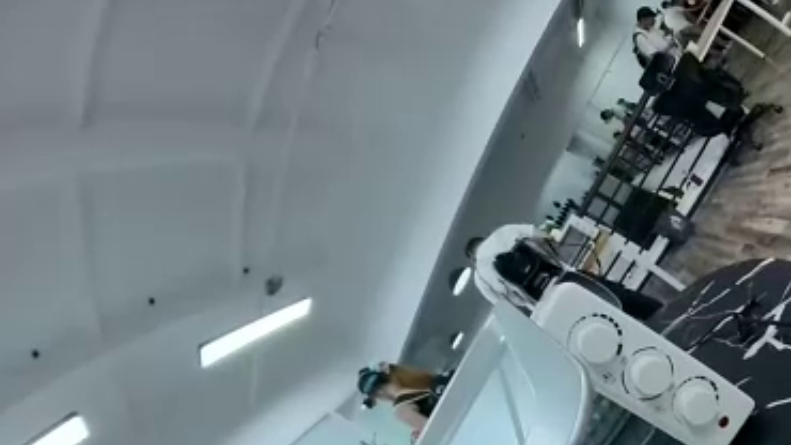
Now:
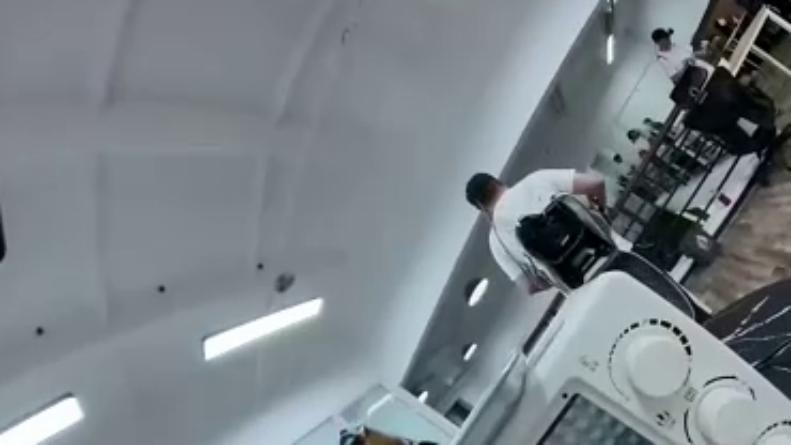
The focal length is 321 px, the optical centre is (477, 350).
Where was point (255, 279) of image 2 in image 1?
[242, 283]
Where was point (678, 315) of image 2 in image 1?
[612, 309]
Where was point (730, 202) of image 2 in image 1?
[701, 182]
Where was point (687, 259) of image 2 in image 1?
[663, 239]
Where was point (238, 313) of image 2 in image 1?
[231, 319]
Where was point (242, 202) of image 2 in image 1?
[225, 208]
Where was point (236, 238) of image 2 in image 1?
[221, 245]
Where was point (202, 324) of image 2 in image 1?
[196, 332]
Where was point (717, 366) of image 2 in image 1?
[641, 342]
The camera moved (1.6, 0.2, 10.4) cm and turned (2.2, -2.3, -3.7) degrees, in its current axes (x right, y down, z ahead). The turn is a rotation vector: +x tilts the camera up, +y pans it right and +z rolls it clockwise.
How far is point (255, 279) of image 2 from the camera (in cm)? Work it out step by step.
In image 1: (242, 283)
Lens distortion: too large to triangulate
Estimated depth ≈ 304.5 cm
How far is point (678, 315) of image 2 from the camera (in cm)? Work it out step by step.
In image 1: (612, 309)
Lens distortion: too large to triangulate
Estimated depth ≈ 17.5 cm
